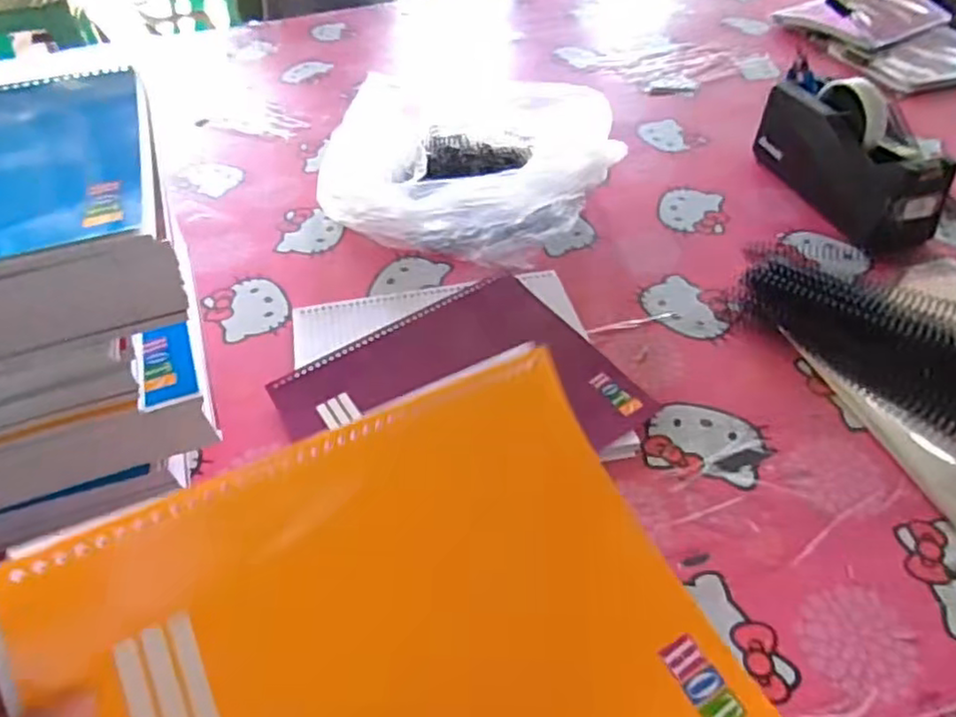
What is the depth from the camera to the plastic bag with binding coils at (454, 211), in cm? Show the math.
Opposite edges: (320, 158), (609, 173)
Physical size across the view ≈ 31.3 cm
Apparent size = √((609 - 320)² + (173 - 158)²) = 289 px
Focal length ≈ 660 px
Distance = focal length × physical size / apparent size = 660 × 31.3 / 289 = 71.5 cm
